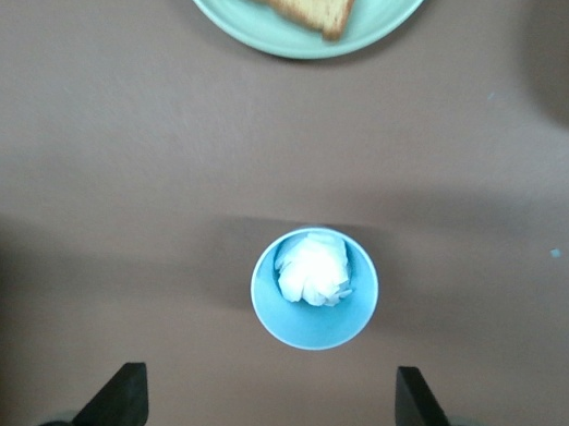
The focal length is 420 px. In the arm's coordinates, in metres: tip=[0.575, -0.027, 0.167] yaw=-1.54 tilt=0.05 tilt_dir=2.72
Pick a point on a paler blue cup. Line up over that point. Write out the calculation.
Paler blue cup: at (306, 327)
Spot straight below the gripper: (288, 290)
Offset right in the image: about 0.012 m
Offset up in the image: about -0.021 m
Image right, in the arm's axes = (cos(yaw), sin(yaw)) = (cos(-1.54), sin(-1.54)) = (0.031, -1.000)
Image up, in the arm's axes = (-sin(yaw), cos(yaw)) = (1.000, 0.031)
Move = offset right * image right + offset up * image up = 0.012 * (0.031, -1.000) + (-0.021) * (1.000, 0.031) = (-0.021, -0.013) m
Goal = tip + move = (0.575, -0.027) + (-0.021, -0.013) = (0.554, -0.040) m
Length of the move = sqrt((-0.021)^2 + (-0.013)^2) = 0.025 m
Lined up before the move (within 0.02 m)? 0.025 >= 0.02, so no
